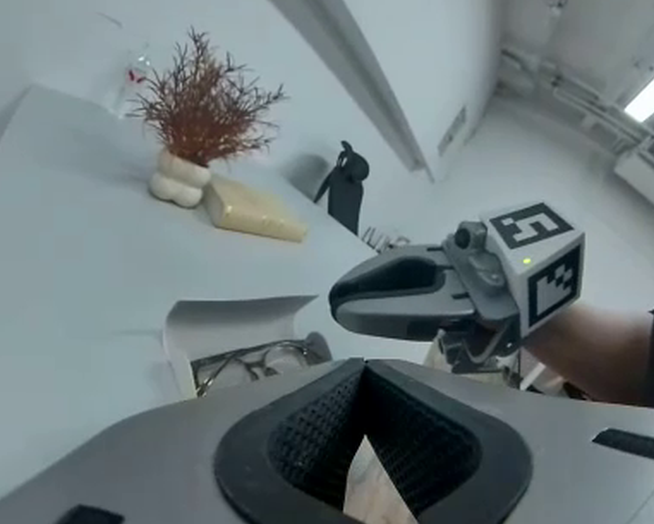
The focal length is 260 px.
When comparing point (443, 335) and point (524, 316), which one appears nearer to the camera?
point (524, 316)

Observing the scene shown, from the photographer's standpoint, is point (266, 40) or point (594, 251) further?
point (594, 251)

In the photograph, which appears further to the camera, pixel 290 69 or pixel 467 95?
pixel 467 95

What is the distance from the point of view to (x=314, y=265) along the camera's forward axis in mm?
550

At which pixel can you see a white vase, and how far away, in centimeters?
(179, 181), 39.3 centimeters

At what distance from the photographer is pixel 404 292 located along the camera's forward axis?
186 millimetres

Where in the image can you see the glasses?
[251, 359]

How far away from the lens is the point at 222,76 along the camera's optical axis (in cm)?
31.7

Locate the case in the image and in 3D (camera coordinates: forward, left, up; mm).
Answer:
[224, 310], at (232, 93, -44)

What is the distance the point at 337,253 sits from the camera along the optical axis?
70.5cm

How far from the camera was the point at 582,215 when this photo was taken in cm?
214.1

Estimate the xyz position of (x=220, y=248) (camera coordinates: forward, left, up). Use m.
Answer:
(0.400, 0.168, 0.020)

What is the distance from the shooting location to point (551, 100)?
1997mm

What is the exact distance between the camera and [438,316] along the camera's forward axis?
0.17 m

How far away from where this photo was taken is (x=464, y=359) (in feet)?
0.71

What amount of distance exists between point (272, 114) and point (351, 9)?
0.53m

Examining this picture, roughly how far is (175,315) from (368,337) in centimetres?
29.0

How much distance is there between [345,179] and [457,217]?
220.2 cm

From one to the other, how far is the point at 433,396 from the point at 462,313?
0.340 ft

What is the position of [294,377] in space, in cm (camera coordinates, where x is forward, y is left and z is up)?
(9.3, 1.2, -4.2)
